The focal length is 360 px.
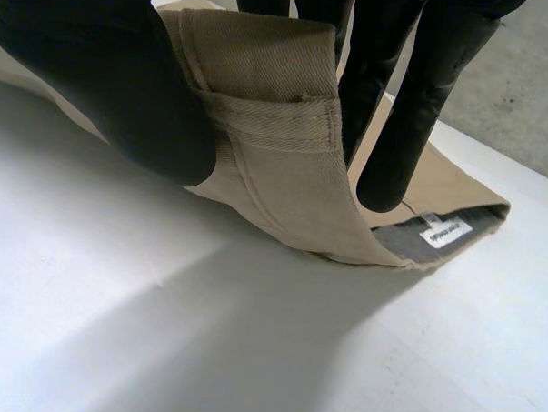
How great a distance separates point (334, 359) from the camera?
0.552 ft

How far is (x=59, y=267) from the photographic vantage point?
160mm

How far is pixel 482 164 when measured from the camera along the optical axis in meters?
0.51

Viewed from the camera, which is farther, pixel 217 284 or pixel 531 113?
pixel 531 113

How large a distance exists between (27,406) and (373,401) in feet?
0.44

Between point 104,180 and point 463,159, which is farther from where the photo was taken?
point 463,159

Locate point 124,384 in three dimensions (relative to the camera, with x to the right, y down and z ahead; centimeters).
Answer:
(-5.6, 6.6, 13.2)

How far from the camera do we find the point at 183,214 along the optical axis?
0.21 meters

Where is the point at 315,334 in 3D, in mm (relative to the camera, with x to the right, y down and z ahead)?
(20, 62, 175)

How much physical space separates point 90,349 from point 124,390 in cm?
2.2

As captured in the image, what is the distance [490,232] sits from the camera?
1.075 feet

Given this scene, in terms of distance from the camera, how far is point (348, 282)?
0.21 metres

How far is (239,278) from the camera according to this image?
186 millimetres

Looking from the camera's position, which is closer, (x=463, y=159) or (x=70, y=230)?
(x=70, y=230)

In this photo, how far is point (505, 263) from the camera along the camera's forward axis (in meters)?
0.29

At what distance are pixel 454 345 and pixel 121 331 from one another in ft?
0.57

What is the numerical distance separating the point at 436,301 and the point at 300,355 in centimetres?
10.9

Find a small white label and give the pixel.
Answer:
[443,234]
